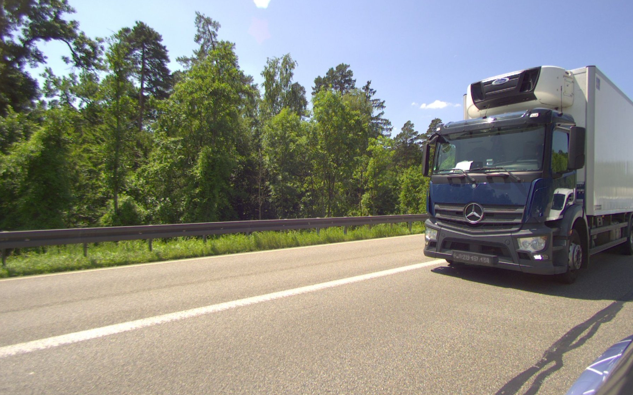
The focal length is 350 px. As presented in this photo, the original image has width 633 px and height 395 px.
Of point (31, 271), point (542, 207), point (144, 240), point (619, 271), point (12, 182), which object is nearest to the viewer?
point (542, 207)

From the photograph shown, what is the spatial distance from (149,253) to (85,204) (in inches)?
1173

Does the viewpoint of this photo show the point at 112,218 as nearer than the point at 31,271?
No

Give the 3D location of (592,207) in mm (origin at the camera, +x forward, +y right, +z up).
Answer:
(6615, 5238, -181)

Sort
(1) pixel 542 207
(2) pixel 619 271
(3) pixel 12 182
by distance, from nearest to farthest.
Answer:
1. (1) pixel 542 207
2. (2) pixel 619 271
3. (3) pixel 12 182

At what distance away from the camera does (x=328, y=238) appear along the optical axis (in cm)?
1155

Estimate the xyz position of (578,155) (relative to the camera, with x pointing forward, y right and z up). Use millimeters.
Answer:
(5566, 4179, 645)

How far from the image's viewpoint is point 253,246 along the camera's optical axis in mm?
9822

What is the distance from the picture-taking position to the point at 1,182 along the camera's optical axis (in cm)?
1528

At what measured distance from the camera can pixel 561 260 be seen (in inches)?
231

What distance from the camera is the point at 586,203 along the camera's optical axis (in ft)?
22.0

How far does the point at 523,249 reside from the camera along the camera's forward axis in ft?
18.7

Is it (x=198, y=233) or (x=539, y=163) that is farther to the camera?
(x=198, y=233)

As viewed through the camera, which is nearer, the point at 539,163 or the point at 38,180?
the point at 539,163

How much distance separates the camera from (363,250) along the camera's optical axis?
967 cm

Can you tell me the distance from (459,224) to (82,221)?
3416 centimetres

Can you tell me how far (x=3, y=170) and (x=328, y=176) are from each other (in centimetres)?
1950

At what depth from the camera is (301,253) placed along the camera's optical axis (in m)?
9.09

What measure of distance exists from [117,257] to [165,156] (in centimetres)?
1512

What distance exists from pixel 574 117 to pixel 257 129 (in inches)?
1142

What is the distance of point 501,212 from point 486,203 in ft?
0.99

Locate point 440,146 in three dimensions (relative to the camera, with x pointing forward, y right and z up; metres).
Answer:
(7.20, 2.55, 1.02)

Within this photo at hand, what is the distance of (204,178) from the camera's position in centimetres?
1905
